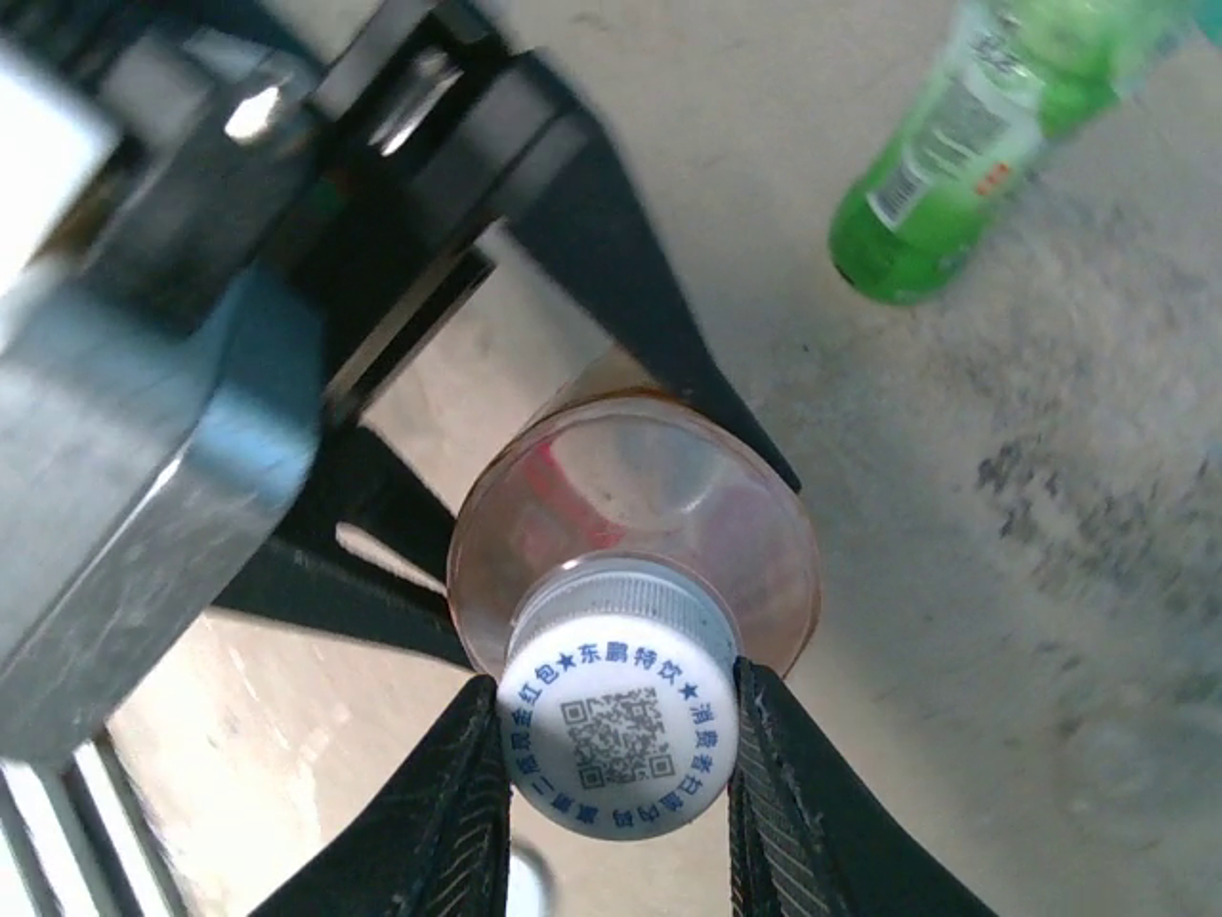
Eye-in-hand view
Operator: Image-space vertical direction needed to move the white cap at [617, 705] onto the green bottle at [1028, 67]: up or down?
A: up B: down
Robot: A
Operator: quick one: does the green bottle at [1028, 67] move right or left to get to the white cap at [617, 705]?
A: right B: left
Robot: B
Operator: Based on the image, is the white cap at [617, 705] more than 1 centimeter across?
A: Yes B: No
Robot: A
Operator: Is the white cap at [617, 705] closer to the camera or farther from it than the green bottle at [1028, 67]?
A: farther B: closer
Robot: B
